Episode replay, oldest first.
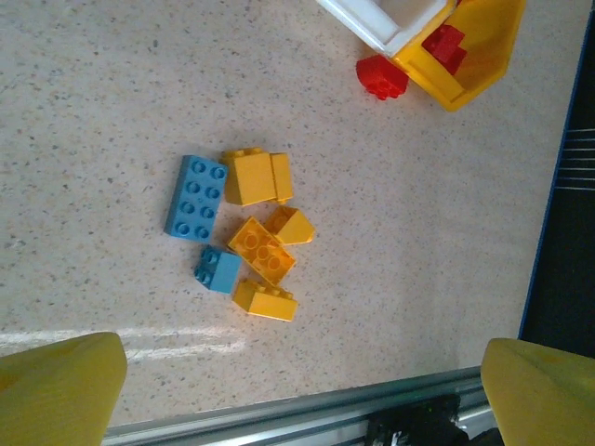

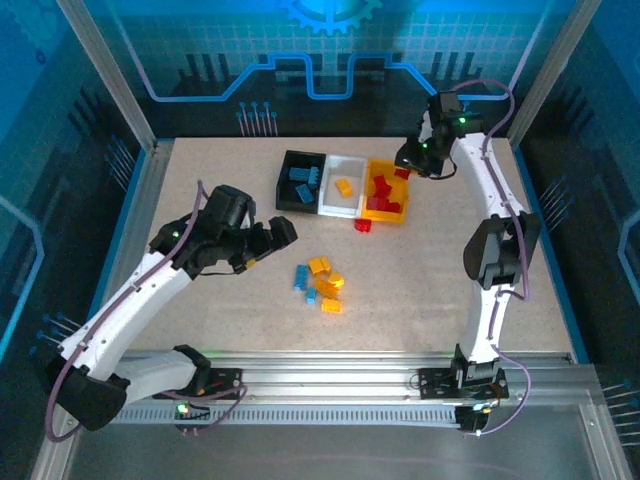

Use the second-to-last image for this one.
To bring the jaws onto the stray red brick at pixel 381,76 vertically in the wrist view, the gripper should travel 40 millimetres up.
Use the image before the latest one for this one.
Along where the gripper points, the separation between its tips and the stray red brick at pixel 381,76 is 313 millimetres.
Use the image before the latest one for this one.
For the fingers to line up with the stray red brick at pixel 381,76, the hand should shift 75 millimetres right.
